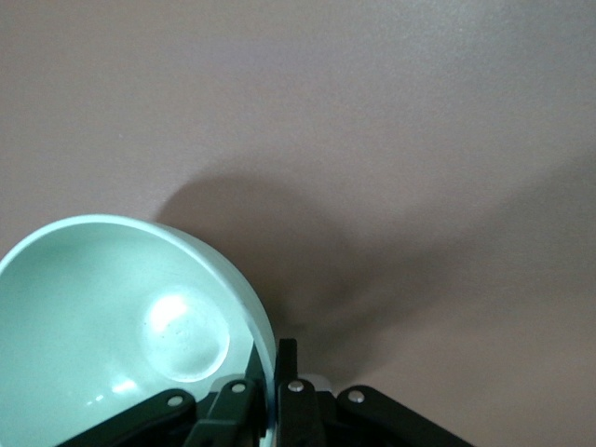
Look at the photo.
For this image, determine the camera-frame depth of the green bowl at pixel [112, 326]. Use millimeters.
176
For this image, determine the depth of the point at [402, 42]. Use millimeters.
153
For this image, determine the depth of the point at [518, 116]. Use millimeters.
150
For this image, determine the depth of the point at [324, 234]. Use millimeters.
180
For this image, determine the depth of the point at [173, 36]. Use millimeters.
173
